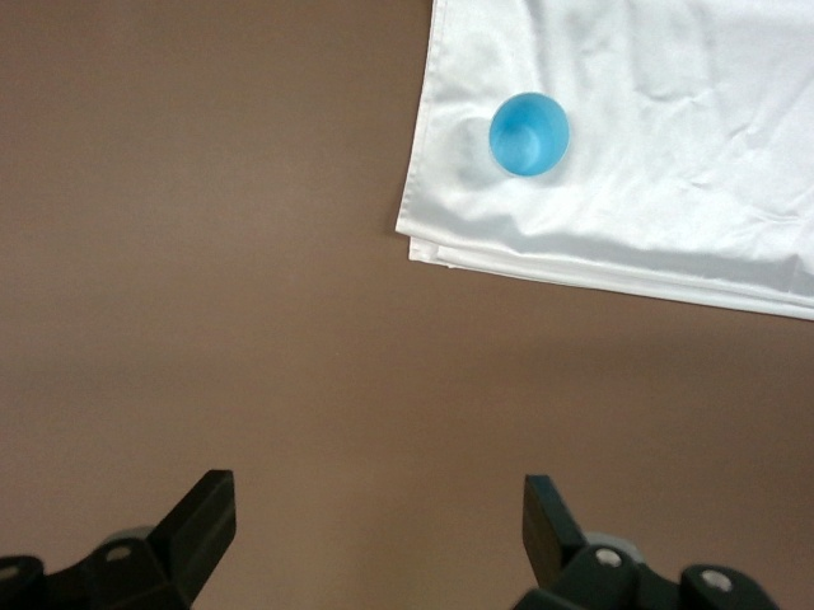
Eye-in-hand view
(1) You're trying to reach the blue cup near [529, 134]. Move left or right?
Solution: right
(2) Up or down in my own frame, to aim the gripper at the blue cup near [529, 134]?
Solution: up
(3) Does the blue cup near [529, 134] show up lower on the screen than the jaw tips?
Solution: no
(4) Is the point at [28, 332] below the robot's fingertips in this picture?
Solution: no
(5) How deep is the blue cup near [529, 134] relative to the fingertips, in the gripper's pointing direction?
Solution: around 35.5 centimetres
